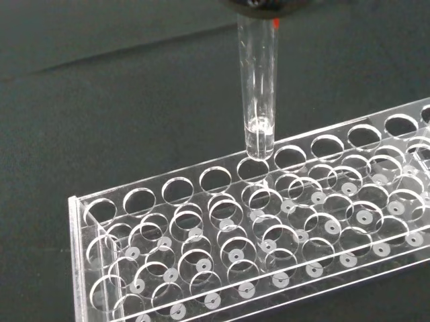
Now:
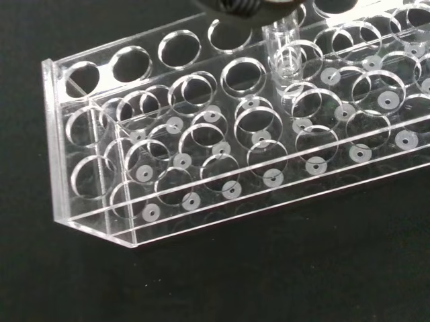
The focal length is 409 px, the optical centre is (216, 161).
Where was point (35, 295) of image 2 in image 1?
out of view
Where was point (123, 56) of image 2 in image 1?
[133, 194]
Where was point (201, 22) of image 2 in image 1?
[194, 171]
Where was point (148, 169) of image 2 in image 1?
[141, 282]
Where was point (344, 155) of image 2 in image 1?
[301, 271]
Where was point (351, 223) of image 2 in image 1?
out of view
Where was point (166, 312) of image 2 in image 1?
out of view
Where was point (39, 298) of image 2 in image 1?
out of view
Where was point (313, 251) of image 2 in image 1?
out of view
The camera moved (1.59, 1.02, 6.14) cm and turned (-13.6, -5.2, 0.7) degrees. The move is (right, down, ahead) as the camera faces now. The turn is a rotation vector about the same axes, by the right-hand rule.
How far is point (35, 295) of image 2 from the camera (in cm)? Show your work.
Same point in image 1: out of view, so can't triangulate
Estimated depth ≈ 23.6 cm
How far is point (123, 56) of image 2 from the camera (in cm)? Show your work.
Same point in image 1: (133, 194)
Lens distortion: small
With the camera's turn undone = (133, 194) rotated by (13.6, 5.2, -0.7) degrees = (170, 97)
Parallax in x = 170 − 123 = 47 px
Pixels from centre = 170 − 216 = -46 px
Depth = (focal length × move right − pixels from centre × move ahead) / parallax = (409 × 1.59 − (-46) × 6.14) / 47 = (650.31 − (-282.44)) / 47 = 932.75 / 47 = 19.8 cm
